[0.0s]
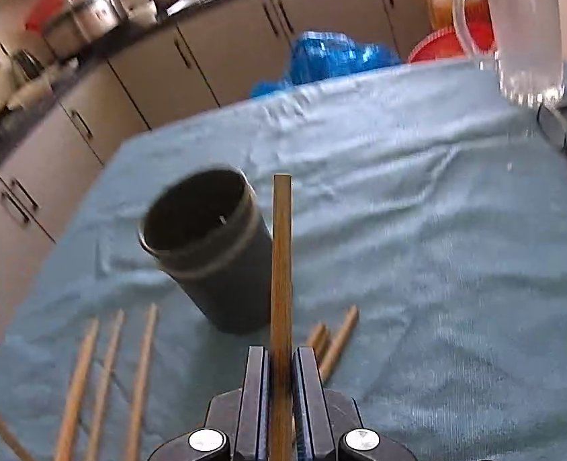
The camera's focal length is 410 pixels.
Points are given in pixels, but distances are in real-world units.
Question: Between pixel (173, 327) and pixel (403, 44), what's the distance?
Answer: 133.4 centimeters

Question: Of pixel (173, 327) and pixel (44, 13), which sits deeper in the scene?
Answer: pixel (44, 13)

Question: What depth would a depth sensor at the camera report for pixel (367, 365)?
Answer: 25.3 centimeters

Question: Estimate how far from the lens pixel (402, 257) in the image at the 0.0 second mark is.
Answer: 30.5 centimeters

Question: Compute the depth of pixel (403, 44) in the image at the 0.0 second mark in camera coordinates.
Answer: 131.5 centimeters

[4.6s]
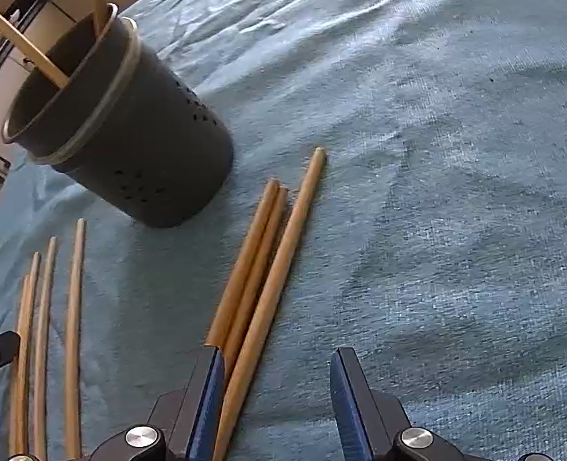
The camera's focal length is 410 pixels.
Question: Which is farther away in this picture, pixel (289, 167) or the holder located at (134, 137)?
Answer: pixel (289, 167)

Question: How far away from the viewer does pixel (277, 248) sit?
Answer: 17.9 centimeters

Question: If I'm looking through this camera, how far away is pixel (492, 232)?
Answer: 13.4 centimeters

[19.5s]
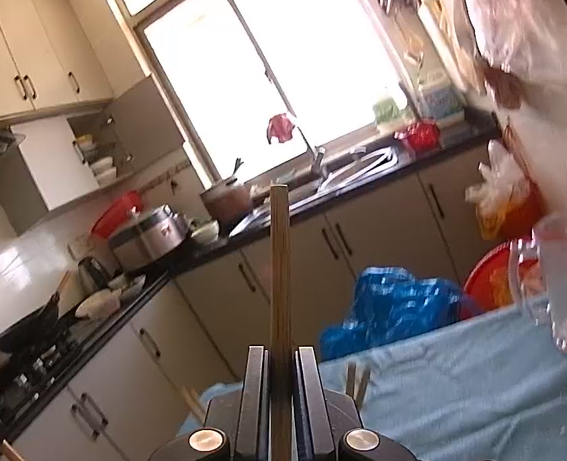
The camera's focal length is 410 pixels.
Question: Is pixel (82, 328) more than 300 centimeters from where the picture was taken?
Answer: no

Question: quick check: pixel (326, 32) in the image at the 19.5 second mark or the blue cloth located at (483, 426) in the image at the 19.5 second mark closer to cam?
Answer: the blue cloth located at (483, 426) in the image at the 19.5 second mark

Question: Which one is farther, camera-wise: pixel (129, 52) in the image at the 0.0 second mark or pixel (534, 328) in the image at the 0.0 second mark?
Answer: pixel (129, 52) in the image at the 0.0 second mark

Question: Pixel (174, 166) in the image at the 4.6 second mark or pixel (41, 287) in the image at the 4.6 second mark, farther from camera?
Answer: pixel (41, 287) in the image at the 4.6 second mark

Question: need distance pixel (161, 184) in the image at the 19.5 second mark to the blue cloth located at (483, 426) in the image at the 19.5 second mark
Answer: 209.0 centimeters

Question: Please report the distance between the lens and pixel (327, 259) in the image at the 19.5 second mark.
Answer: 155.2 centimeters

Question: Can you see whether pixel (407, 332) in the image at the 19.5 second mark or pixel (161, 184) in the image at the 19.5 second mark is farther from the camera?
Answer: pixel (161, 184) in the image at the 19.5 second mark

